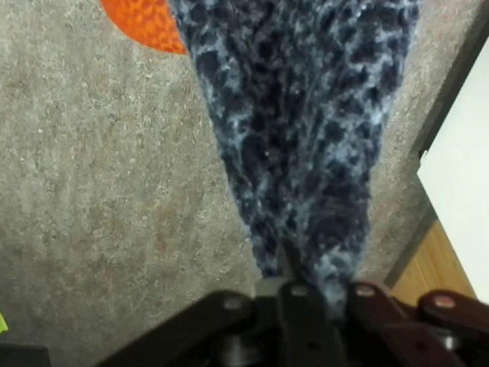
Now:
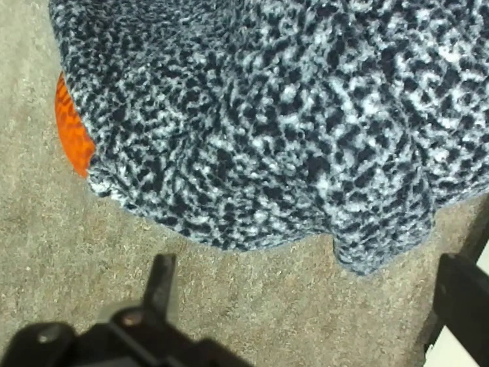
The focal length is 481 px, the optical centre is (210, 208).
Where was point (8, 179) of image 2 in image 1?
[1, 43]
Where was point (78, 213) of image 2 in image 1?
[78, 70]
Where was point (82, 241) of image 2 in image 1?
[87, 97]
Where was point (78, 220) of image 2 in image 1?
[80, 77]
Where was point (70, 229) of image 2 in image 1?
[73, 87]
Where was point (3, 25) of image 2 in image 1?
out of view
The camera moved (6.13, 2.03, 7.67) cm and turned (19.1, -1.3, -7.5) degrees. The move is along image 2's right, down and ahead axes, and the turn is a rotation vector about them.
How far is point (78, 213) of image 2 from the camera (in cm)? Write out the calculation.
In image 1: (78, 70)
Lens distortion: small
With the camera's turn undone = (78, 70) rotated by (-19.1, 1.3, 7.5) degrees = (103, 219)
Disparity in x = 103 - 78 = 25 px
Pixels from centre = 103 - 210 = -107 px
Depth = (focal length × move right - pixels from centre × move ahead) / disparity = (481 × 6.13 - (-107) × 7.67) / 25 = (2948.53 - (-820.69)) / 25 = 3769.22 / 25 = 150.8 cm
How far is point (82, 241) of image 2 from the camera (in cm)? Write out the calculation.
In image 1: (87, 97)
Lens distortion: small
With the camera's turn undone = (87, 97) rotated by (-19.1, 1.3, 7.5) degrees = (106, 245)
Disparity in x = 106 - 82 = 24 px
Pixels from centre = 106 - 210 = -104 px
Depth = (focal length × move right - pixels from centre × move ahead) / disparity = (481 × 6.13 - (-104) × 7.67) / 24 = (2948.53 - (-797.68)) / 24 = 3746.21 / 24 = 156.1 cm
